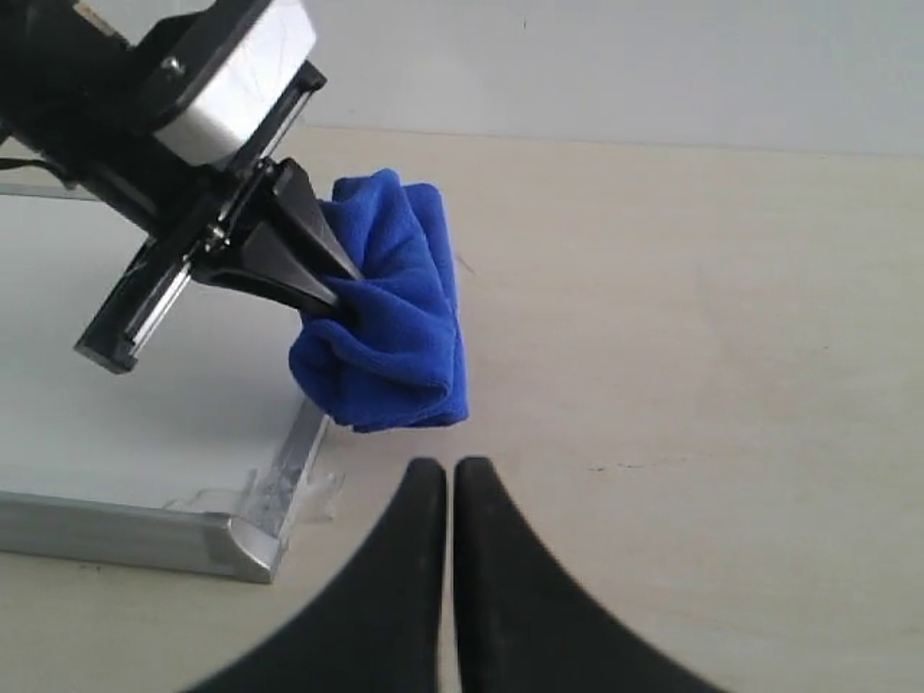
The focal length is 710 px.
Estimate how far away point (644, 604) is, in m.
0.28
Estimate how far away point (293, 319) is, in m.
0.43
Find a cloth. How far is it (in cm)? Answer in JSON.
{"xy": [391, 319], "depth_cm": 29.4}
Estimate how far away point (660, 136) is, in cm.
64.1
